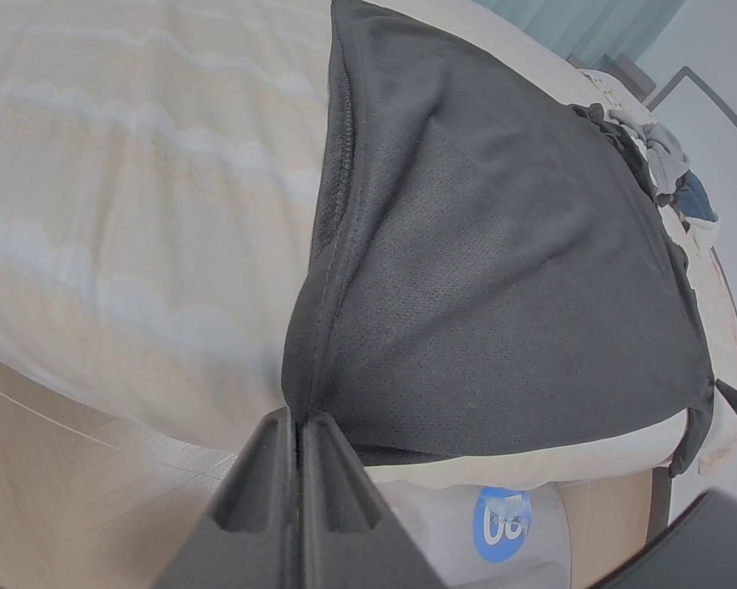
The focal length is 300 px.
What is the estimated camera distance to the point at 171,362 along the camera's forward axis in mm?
85

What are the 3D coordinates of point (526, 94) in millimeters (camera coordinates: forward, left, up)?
(285, -190, 214)

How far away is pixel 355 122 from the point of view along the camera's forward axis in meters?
0.145

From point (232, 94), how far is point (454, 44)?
0.915 ft

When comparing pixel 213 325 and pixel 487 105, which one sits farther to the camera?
pixel 487 105

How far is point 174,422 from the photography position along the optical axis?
0.098 metres

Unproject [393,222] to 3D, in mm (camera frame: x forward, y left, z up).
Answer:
(133, -12, 32)

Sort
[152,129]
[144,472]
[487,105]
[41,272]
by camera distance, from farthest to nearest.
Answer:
[144,472]
[487,105]
[152,129]
[41,272]

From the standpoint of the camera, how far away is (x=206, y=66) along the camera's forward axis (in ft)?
0.422

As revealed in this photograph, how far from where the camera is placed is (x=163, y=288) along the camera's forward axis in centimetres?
8.5

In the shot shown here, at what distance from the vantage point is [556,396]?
5.93 inches

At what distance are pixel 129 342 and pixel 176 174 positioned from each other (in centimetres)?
6.9

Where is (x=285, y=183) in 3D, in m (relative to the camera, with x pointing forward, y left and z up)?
(0.120, 0.035, 0.048)

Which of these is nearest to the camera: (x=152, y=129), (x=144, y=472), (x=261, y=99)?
(x=152, y=129)

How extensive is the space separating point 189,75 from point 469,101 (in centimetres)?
20.8

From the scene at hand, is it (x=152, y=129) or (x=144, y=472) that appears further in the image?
(x=144, y=472)

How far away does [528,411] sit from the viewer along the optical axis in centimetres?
14.0

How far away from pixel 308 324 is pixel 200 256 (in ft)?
0.150

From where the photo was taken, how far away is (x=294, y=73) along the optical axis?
0.514 ft

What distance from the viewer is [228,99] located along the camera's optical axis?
4.91 inches

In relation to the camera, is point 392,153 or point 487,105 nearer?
point 392,153

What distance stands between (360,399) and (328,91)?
0.561 ft

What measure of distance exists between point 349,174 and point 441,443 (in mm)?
122
